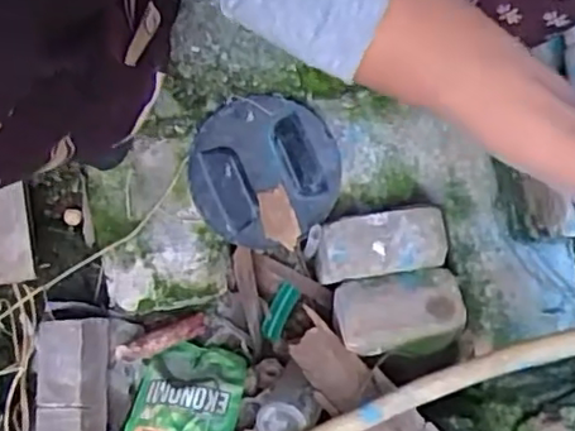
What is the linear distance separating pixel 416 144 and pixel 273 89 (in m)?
0.143

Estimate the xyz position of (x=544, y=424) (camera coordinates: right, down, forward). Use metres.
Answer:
(0.204, 0.167, 0.619)

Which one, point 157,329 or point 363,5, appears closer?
point 363,5

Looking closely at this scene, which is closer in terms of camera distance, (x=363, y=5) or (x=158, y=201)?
(x=363, y=5)

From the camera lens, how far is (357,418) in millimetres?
620

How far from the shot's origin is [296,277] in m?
0.788

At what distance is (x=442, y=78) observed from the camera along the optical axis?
1.230ft

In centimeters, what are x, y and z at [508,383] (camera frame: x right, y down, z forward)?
(19.2, 14.7, 67.2)

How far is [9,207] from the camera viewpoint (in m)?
0.596

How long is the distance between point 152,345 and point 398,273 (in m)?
0.238

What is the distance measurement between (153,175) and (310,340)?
21.2 cm

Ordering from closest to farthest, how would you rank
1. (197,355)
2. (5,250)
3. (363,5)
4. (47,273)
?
(363,5), (5,250), (47,273), (197,355)

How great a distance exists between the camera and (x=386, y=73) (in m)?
0.380

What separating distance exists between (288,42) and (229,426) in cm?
40.3

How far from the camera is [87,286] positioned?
693 millimetres

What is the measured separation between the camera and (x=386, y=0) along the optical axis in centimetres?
38.1

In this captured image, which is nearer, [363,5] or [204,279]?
[363,5]

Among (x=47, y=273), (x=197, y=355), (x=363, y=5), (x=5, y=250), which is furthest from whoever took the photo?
(x=197, y=355)

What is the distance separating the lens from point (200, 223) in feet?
2.245

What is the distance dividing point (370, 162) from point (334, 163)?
0.035 meters

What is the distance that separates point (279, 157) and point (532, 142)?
343mm

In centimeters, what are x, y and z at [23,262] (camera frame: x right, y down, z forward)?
(-22.0, 3.9, 59.8)

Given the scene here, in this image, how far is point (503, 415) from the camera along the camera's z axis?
0.648 m
